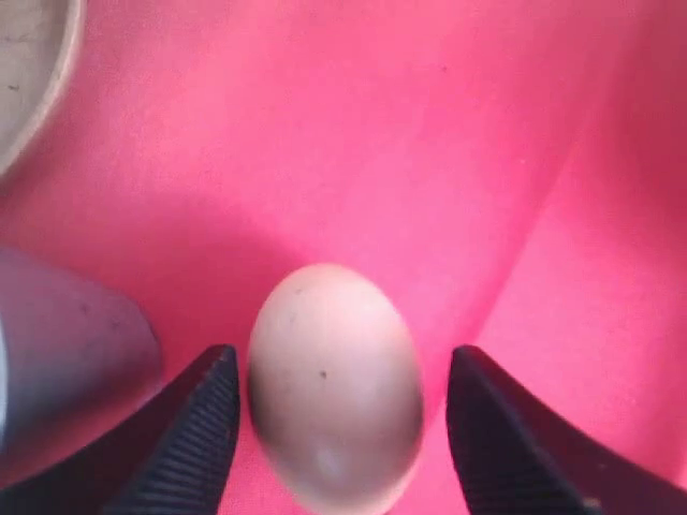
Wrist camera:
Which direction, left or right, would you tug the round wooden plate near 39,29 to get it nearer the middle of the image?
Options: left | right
right
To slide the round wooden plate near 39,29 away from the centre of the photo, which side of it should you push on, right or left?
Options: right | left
right
